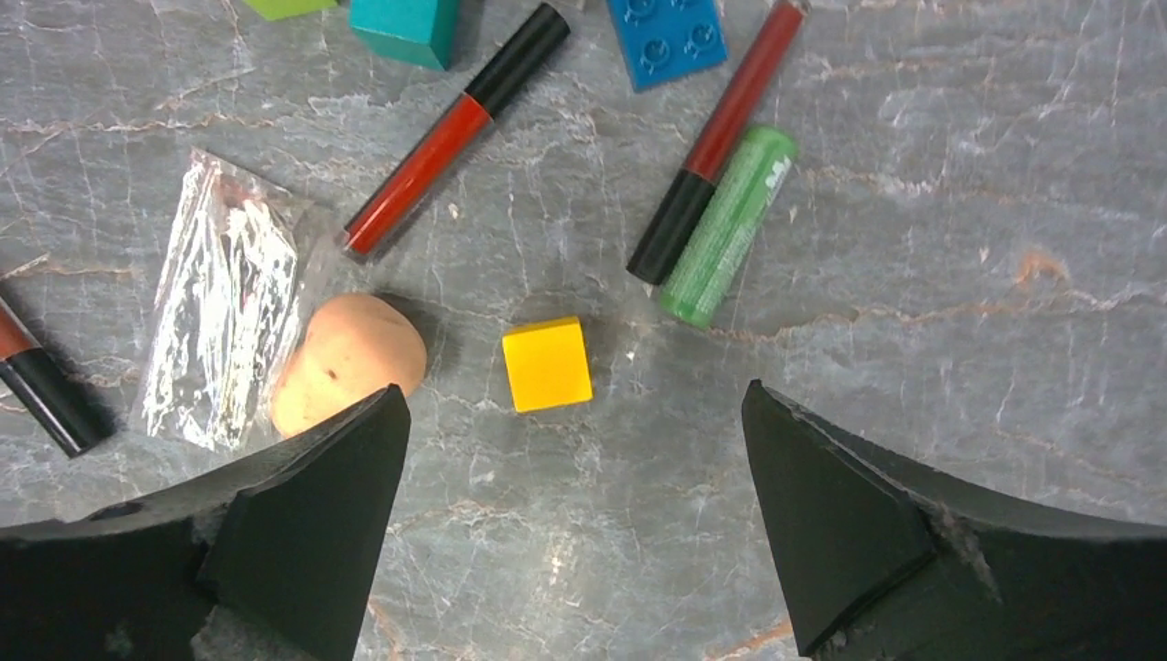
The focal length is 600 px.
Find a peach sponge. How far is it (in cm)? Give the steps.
Position in the image: (347, 361)
Opposite edges: (277, 379), (416, 330)
Apparent size = √((416 − 277)² + (379 − 330)²) = 147 px
Real size ≈ 4.4 cm
Distance = focal length × real size ÷ apparent size = 600 × 4.4 ÷ 147 = 18.0 cm
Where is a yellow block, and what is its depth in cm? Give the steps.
Position in the image: (547, 364)
Opposite edges: (540, 322), (555, 406)
Apparent size = √((555 − 540)² + (406 − 322)²) = 85 px
Real size ≈ 2.7 cm
Distance = focal length × real size ÷ apparent size = 600 × 2.7 ÷ 85 = 19.1 cm
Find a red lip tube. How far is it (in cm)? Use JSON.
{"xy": [456, 131], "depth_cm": 19.1}
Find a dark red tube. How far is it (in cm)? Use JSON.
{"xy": [717, 138], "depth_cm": 19.5}
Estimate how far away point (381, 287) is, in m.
0.208
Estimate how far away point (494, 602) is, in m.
0.224
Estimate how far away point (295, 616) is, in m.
0.091
